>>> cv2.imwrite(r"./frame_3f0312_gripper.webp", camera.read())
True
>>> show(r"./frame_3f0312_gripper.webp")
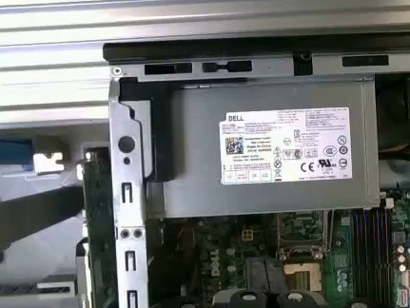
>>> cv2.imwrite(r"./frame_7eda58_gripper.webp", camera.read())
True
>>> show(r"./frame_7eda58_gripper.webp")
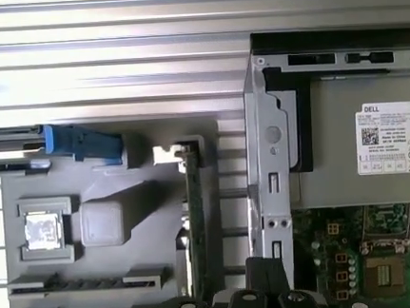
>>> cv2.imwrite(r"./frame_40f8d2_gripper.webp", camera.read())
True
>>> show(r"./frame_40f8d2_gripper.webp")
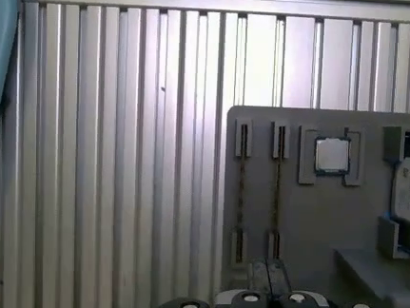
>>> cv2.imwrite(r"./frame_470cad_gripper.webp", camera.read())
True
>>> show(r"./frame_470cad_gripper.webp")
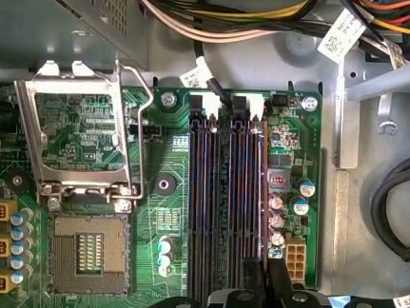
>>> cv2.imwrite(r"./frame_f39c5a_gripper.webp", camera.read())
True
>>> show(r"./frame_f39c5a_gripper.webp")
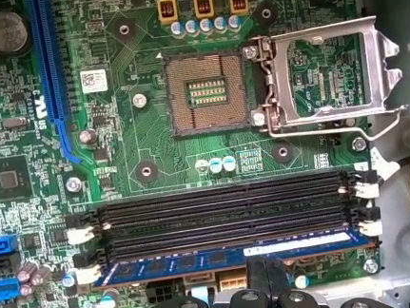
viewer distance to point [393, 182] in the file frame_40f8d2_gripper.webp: 362 millimetres
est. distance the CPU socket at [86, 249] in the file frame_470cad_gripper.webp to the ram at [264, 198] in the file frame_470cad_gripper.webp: 96 millimetres
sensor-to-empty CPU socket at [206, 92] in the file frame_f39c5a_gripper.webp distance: 202 millimetres
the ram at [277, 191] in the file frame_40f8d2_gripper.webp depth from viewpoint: 372 millimetres
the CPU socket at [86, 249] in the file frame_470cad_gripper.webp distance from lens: 200 millimetres
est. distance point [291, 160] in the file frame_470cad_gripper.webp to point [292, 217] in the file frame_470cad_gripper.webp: 29 millimetres
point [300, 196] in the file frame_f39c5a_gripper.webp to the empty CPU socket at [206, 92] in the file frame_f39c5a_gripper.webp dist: 76 millimetres
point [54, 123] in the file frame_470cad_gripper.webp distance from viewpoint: 198 millimetres
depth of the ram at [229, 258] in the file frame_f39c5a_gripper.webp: 188 millimetres
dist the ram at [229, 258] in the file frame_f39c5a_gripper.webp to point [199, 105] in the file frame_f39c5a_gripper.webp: 81 millimetres
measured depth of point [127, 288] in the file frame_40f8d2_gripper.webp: 399 millimetres
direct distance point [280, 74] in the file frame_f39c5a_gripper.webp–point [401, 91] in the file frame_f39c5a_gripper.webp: 61 millimetres
